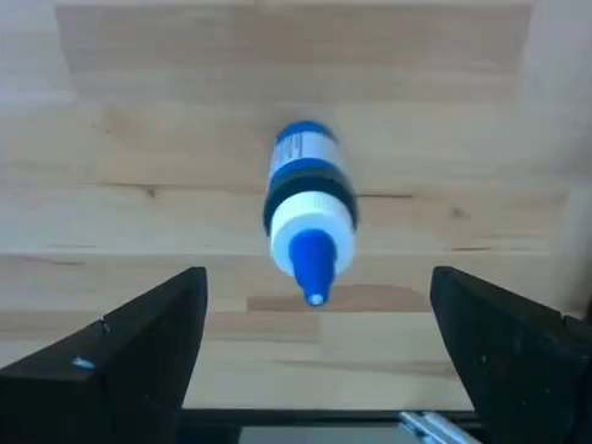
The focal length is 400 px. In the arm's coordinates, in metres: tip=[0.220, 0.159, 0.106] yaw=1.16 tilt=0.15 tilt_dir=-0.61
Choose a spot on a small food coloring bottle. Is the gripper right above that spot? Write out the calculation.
Small food coloring bottle: at (312, 222)
Where the gripper would land: (326, 228)
Gap right in the picture ≈ -0.004 m
Gap up in the picture ≈ 0.002 m
Picture right, in the arm's axes = (cos(yaw), sin(yaw)) = (cos(1.16), sin(1.16)) = (0.399, 0.917)
Picture up, in the arm's axes = (-sin(yaw), cos(yaw)) = (-0.917, 0.399)
Move = gap right × picture right + gap up × picture up = -0.004 × (0.399, 0.917) + 0.002 × (-0.917, 0.399) = (-0.003, -0.003) m
Target = tip + move = (0.220, 0.159) + (-0.003, -0.003) = (0.217, 0.156) m
Distance to move = √((-0.003)² + (-0.003)²) = 0.004 m
Lined up (within 0.02 m)? 0.004 < 0.02, so yes
